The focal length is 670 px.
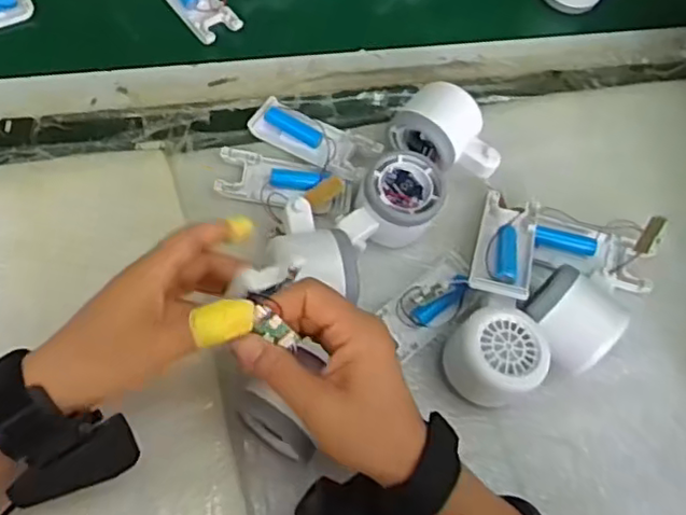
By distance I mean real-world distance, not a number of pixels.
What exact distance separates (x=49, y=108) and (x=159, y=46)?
4.50 inches

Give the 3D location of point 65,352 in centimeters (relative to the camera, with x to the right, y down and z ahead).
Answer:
(-14.4, 4.9, 33.4)

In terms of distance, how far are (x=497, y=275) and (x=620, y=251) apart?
11.9 centimetres

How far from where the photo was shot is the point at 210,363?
17.97 inches

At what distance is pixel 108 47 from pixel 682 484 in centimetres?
55.6

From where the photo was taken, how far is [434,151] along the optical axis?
529 millimetres

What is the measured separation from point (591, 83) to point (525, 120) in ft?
0.27

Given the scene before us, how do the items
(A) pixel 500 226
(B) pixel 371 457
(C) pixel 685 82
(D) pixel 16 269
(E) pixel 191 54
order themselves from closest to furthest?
(B) pixel 371 457, (D) pixel 16 269, (A) pixel 500 226, (E) pixel 191 54, (C) pixel 685 82

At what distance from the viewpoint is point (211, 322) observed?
1.165ft

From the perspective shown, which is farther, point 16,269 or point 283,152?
point 283,152

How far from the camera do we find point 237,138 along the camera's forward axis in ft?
1.77

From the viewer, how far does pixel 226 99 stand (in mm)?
553

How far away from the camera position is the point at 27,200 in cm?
46.8

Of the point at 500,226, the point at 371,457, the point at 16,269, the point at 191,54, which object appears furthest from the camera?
the point at 191,54

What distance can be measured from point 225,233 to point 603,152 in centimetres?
33.8

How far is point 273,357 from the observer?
0.37 m

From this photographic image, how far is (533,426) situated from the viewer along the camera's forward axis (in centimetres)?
49.4

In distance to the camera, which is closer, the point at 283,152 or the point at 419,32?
the point at 283,152

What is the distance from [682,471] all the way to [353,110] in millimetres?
358

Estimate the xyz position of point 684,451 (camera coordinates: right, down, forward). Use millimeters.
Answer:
(235, 134, 521)

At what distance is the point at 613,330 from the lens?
47.3 cm

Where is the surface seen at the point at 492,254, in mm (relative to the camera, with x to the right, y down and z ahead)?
(103, -4, 498)

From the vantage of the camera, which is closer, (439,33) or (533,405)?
(533,405)
